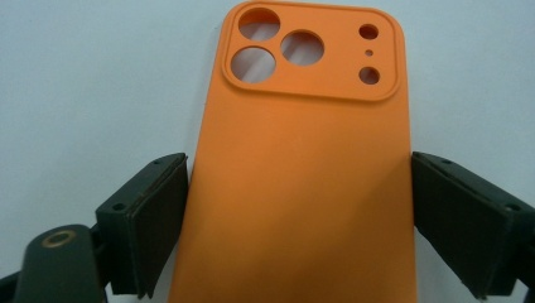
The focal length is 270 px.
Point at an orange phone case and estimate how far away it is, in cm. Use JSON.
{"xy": [295, 236], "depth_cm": 8.0}
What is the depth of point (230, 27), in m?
0.100
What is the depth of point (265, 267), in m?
0.078
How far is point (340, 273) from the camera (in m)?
0.077
